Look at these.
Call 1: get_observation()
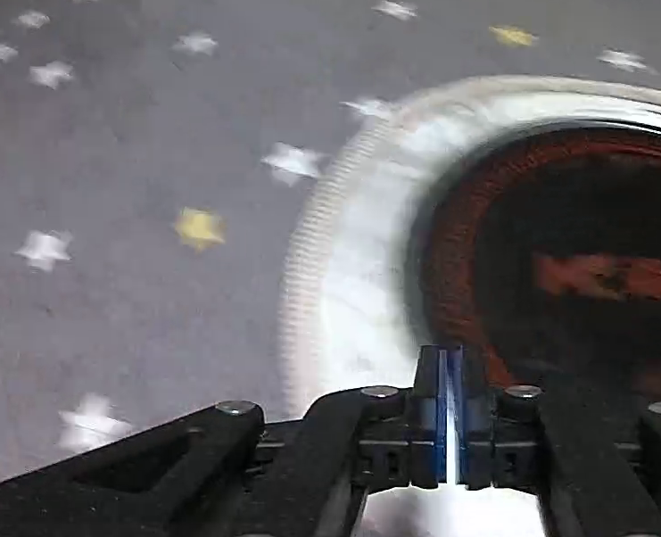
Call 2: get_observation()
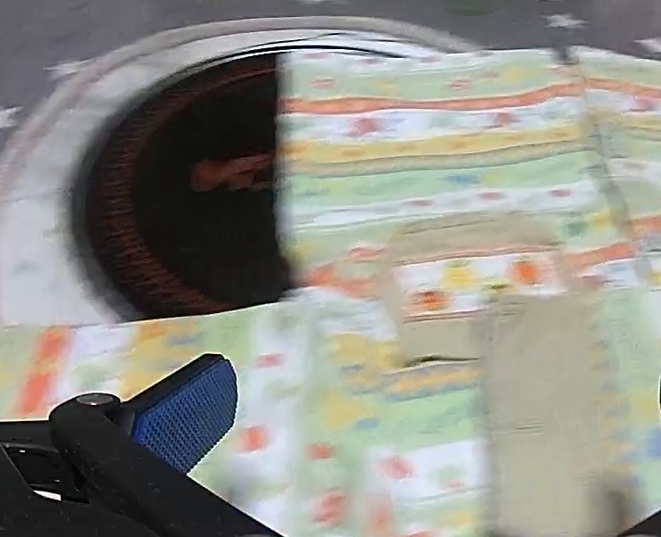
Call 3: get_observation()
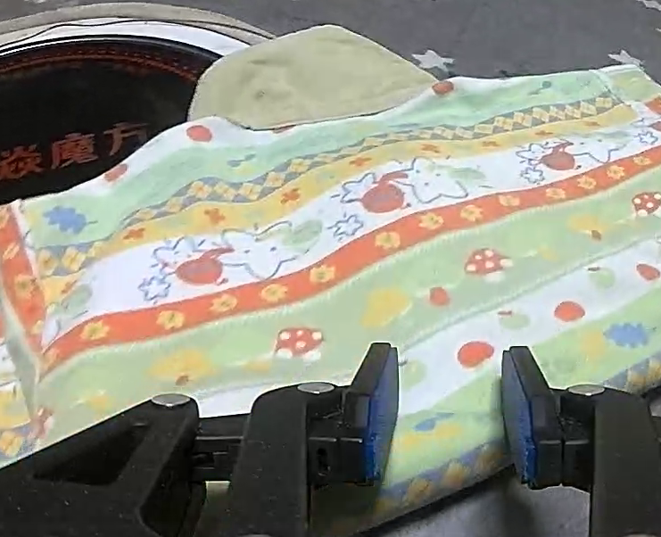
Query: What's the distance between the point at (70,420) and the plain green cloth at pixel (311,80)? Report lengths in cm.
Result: 18.1 centimetres
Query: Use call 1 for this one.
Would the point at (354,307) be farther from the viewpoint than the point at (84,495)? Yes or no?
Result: Yes
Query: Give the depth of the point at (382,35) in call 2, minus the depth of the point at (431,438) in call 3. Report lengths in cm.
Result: 25.2 centimetres
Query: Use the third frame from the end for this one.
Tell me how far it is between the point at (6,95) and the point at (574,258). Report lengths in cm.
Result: 35.3 centimetres
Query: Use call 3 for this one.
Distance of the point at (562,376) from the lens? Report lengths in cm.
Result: 17.2 centimetres
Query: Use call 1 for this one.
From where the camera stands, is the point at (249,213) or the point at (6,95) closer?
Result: The point at (249,213)
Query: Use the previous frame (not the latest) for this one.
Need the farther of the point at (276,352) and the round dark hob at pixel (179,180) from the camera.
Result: The round dark hob at pixel (179,180)
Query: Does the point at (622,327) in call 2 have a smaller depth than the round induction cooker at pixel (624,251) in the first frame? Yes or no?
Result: Yes
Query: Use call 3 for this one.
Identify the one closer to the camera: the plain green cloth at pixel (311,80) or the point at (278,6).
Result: The plain green cloth at pixel (311,80)
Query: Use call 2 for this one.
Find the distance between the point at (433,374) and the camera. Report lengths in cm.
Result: 22.7 centimetres
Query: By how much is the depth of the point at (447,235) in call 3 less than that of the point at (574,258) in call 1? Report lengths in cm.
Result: 7.9 centimetres
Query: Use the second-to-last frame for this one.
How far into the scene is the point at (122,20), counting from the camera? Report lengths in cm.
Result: 41.8 centimetres
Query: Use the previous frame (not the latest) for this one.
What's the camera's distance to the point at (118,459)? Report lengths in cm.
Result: 8.5 centimetres
